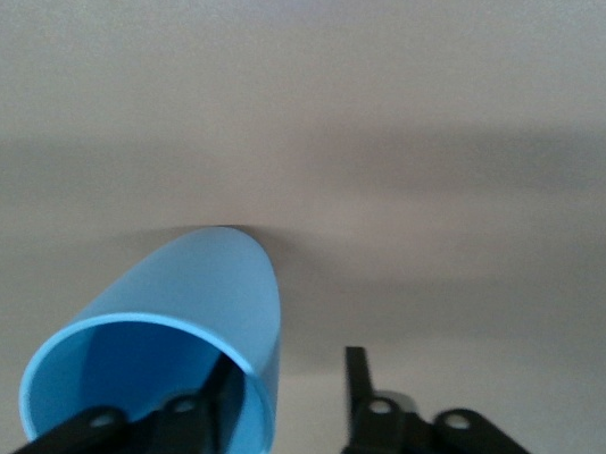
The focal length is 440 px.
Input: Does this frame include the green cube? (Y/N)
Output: N
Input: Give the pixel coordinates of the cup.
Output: (185, 314)
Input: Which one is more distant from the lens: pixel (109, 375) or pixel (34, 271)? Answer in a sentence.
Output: Of pixel (109, 375) and pixel (34, 271), the more remote from the camera is pixel (34, 271).
